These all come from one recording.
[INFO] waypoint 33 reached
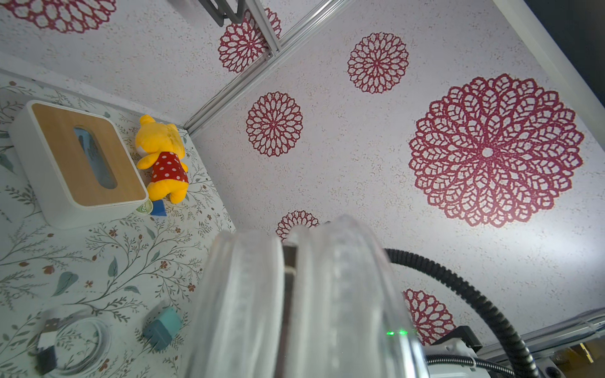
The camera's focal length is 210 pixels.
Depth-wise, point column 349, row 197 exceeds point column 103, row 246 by 13.6 inches.
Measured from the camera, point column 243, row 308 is 2.9 inches away.
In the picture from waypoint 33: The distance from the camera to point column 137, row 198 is 15.2 inches.
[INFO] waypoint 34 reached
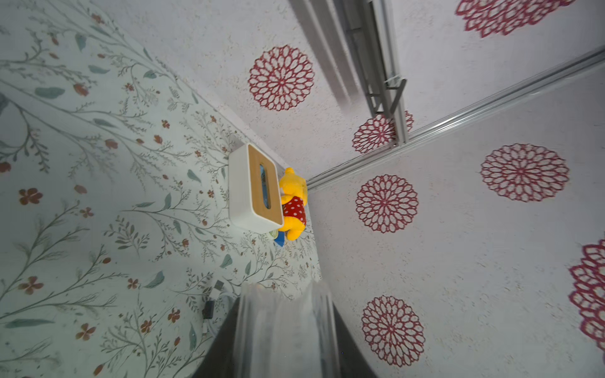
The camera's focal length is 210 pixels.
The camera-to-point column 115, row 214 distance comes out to 10.2 inches.
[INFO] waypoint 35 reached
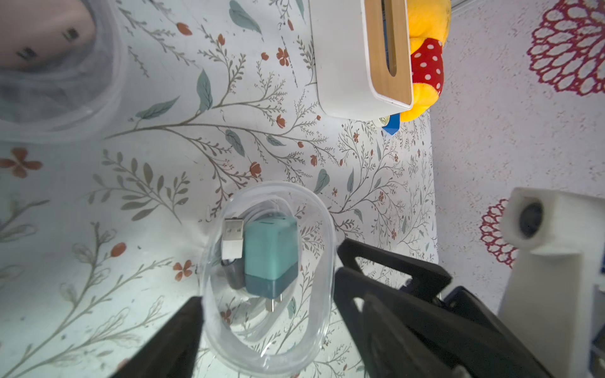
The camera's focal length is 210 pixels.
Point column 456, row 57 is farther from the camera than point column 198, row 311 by 17.7 inches.
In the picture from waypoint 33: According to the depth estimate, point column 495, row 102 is 22.5 inches from the camera.
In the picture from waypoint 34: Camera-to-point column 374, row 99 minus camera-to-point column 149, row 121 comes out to 6.4 inches.
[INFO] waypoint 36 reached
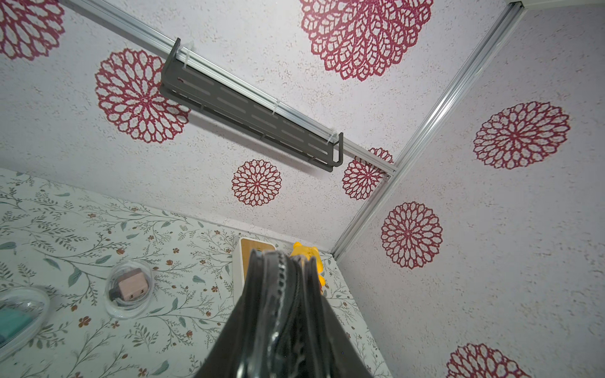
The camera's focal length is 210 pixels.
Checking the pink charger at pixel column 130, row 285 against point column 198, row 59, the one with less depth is the pink charger at pixel column 130, row 285.
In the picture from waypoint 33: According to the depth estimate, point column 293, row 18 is 24.9 inches from the camera.
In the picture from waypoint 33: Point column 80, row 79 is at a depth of 18.1 inches.
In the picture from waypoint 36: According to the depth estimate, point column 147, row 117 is 21.7 inches from the camera.
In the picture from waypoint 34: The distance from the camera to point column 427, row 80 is 23.3 inches.
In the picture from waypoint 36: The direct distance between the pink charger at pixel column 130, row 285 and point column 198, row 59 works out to 18.4 inches.
